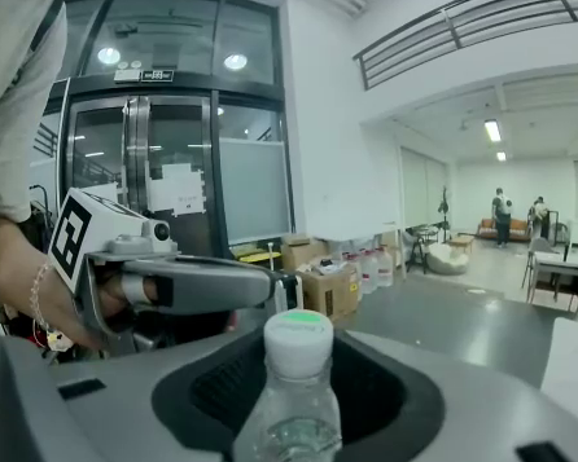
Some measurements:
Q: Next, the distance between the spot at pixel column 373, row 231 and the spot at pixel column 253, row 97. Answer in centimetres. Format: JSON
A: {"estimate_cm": 225.5}
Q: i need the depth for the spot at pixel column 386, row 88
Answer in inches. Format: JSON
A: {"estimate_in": 87.8}
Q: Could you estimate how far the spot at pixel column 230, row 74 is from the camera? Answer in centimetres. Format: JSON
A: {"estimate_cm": 207.2}
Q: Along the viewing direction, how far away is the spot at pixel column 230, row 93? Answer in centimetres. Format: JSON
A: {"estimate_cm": 207.3}
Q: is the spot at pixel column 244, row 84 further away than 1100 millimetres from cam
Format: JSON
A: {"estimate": true}
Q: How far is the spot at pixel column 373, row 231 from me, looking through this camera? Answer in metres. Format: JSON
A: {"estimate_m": 2.111}
